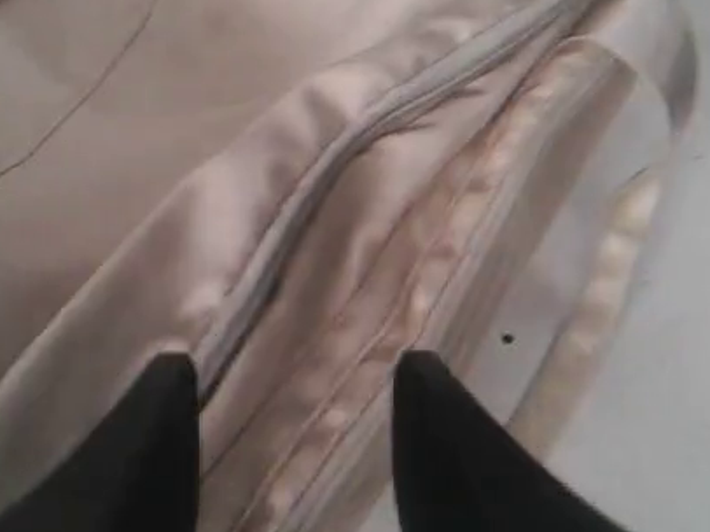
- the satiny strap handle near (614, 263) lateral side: Right
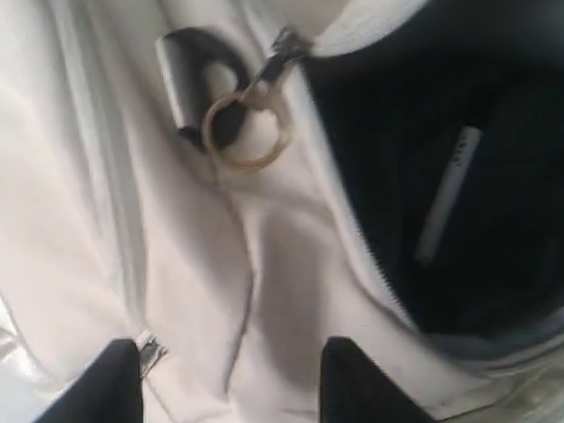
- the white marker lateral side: Right
